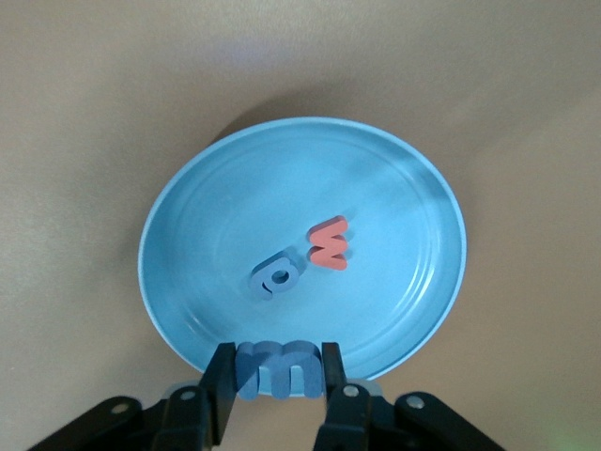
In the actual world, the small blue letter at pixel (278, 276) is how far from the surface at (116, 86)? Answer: Somewhere around 14.2 cm.
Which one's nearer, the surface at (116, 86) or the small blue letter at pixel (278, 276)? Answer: The surface at (116, 86), it seems.
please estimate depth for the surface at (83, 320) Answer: About 24.7 cm from the camera.
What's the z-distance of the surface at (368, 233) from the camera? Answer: 23.2 cm, roughly.
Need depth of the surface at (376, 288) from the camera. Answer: About 25.0 cm from the camera.
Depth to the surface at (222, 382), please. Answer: Its depth is about 13.1 cm.
